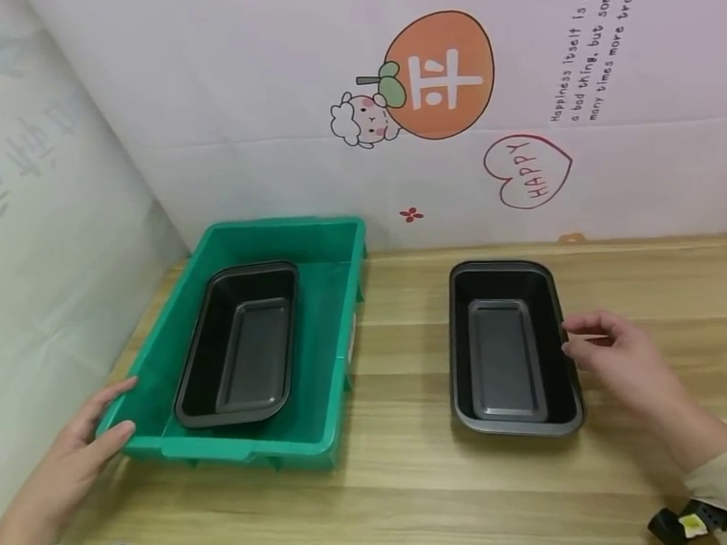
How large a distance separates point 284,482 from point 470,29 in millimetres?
566

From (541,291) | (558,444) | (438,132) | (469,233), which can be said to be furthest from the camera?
(469,233)

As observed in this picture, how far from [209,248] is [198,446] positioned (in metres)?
0.320

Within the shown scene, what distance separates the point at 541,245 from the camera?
694mm

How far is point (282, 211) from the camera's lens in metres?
0.686

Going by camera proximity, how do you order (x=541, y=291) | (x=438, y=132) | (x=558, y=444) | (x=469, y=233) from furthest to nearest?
(x=469, y=233) → (x=541, y=291) → (x=438, y=132) → (x=558, y=444)

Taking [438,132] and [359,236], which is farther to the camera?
[359,236]

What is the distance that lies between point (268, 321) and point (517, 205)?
39.8 cm

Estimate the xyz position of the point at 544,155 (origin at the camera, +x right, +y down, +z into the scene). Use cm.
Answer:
(23.2, -16.8, 57.1)

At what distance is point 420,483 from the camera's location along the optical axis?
0.477m

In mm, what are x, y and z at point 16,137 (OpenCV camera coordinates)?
(-358, -155, 465)

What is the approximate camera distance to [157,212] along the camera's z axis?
2.370 feet

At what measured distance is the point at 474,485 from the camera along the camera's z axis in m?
0.469

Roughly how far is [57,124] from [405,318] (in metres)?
0.504

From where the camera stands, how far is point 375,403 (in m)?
0.557

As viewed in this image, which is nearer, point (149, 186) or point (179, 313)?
point (179, 313)

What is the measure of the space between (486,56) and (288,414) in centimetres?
50.4

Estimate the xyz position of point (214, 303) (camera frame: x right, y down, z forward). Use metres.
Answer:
(-0.212, 0.049, 0.657)

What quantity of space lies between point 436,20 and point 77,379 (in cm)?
64.2

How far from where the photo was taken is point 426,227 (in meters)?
0.695

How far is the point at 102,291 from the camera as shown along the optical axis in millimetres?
627

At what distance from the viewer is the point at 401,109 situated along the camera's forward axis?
1.743 feet
